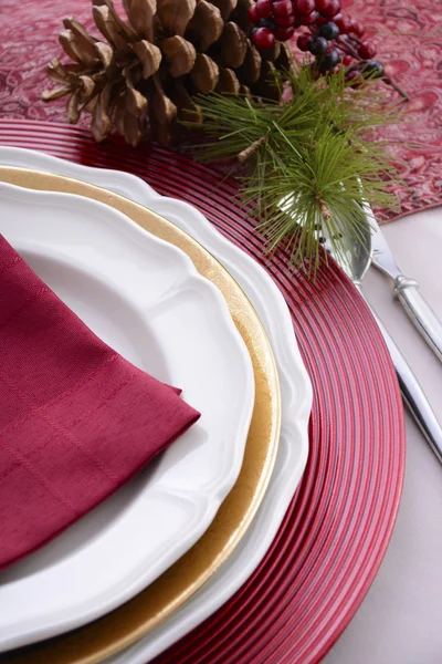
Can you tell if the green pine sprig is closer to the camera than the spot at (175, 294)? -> no
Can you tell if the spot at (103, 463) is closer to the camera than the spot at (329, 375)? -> yes
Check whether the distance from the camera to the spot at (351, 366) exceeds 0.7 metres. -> no
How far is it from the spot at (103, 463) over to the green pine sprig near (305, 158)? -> roughly 0.203 metres
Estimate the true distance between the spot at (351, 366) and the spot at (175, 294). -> roughly 0.088 metres
